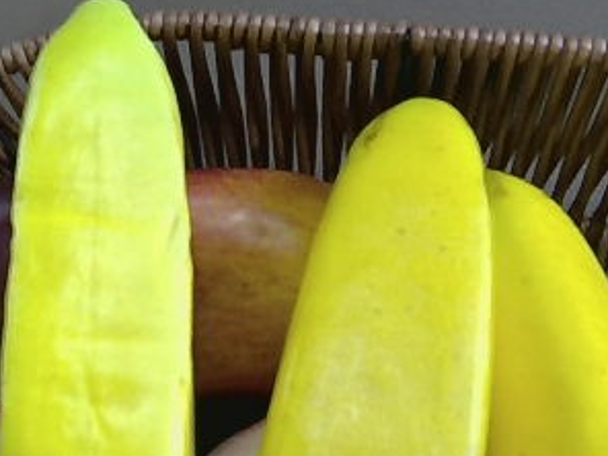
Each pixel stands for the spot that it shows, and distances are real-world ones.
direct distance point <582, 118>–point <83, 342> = 14 cm
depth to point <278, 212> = 21 cm
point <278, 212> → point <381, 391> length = 6 cm
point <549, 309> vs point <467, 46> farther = point <467, 46>
